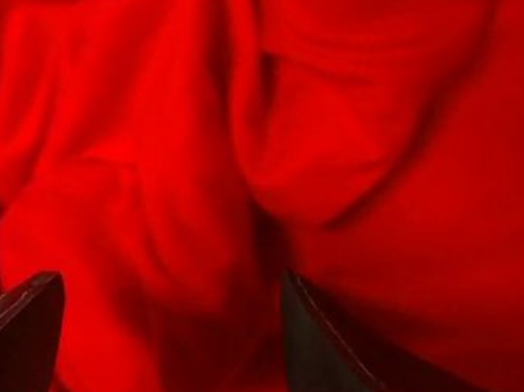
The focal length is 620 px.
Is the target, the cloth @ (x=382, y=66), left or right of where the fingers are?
right
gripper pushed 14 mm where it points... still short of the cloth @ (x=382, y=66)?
Yes
